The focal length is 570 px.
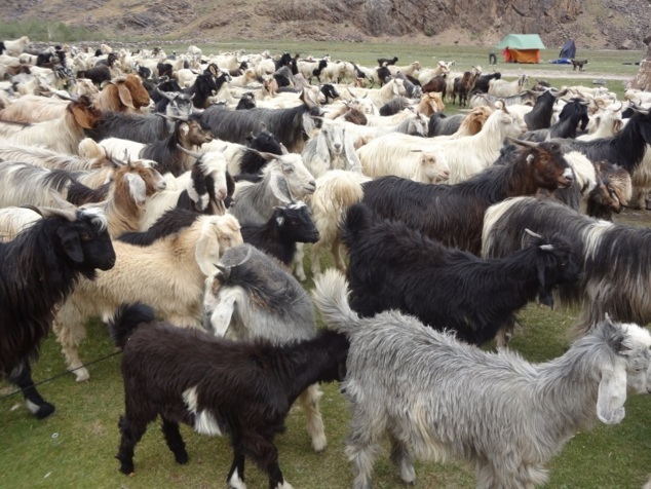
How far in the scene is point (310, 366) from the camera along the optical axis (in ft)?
10.5

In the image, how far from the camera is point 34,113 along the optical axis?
32.8 feet

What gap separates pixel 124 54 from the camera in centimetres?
2405

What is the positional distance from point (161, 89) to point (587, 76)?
18.3m

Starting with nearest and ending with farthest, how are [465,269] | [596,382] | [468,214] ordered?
[596,382] < [465,269] < [468,214]

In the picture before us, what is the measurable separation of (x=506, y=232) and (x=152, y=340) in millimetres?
3094

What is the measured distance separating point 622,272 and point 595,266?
0.20 metres

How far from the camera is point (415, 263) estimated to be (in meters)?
4.09

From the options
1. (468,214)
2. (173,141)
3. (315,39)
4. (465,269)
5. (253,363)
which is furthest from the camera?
(315,39)

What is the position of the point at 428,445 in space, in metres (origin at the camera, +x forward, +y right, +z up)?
(2.96, 0.54, -1.05)

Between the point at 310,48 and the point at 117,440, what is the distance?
3879 cm

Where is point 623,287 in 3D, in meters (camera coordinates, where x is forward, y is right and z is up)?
(4.10, 2.16, -0.31)

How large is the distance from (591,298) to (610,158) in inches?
145

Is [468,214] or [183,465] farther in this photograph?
[468,214]

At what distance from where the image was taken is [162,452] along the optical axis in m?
3.78

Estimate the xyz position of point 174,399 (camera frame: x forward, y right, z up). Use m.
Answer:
(3.16, -0.85, -0.86)

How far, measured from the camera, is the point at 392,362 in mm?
3018

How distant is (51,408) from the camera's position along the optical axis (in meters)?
4.20

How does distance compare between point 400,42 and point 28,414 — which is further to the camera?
point 400,42

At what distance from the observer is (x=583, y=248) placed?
14.2 feet

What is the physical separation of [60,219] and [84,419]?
5.05 ft

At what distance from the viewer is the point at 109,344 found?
520cm
